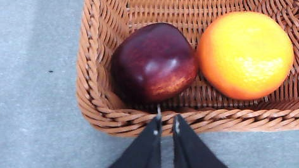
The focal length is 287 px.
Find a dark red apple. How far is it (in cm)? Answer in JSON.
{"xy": [152, 63], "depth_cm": 20.5}
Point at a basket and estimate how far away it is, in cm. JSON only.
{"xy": [105, 30], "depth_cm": 23.7}
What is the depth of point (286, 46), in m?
0.224
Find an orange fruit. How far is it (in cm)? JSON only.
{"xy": [245, 55], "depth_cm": 21.5}
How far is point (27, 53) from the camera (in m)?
0.274
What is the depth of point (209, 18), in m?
0.306
